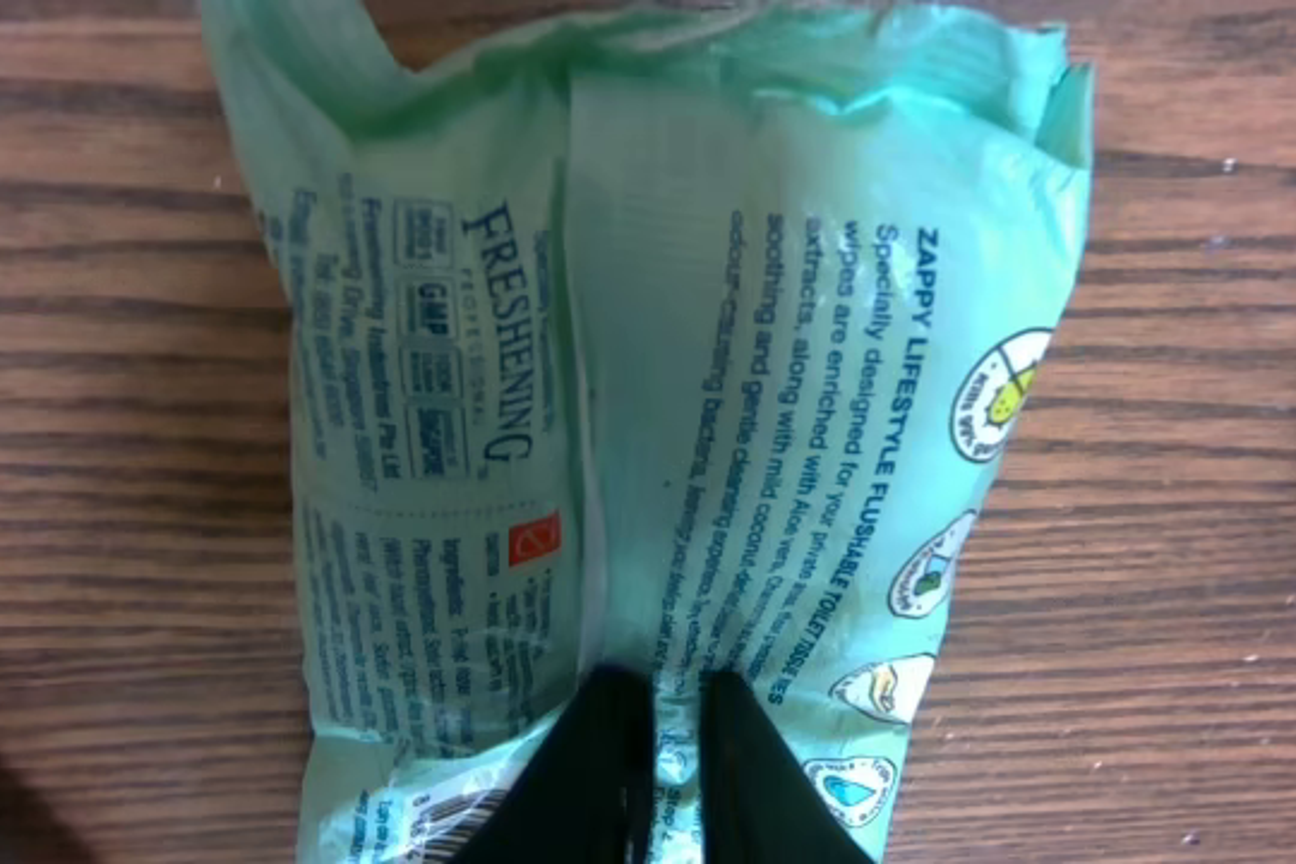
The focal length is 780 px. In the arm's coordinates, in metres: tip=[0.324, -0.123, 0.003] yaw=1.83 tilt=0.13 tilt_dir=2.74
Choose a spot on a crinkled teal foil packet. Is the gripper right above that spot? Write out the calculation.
Crinkled teal foil packet: at (675, 241)
Spot straight below the gripper: (658, 709)
Offset right in the picture ≈ 0.000 m
Offset up in the picture ≈ 0.056 m
Picture right, in the arm's axes = (cos(yaw), sin(yaw)) = (cos(1.83), sin(1.83)) = (-0.256, 0.967)
Picture up, in the arm's axes = (-sin(yaw), cos(yaw)) = (-0.967, -0.256)
Move = offset right · picture right + offset up · picture up = 0.000 · (-0.256, 0.967) + 0.056 · (-0.967, -0.256) = (-0.054, -0.014) m
New position = tip + move = (0.324, -0.123) + (-0.054, -0.014) = (0.270, -0.137) m
Length of the move = √((-0.054)² + (-0.014)²) = 0.056 m
Lined up (within 0.02 m)? 0.056 ≥ 0.02, so no
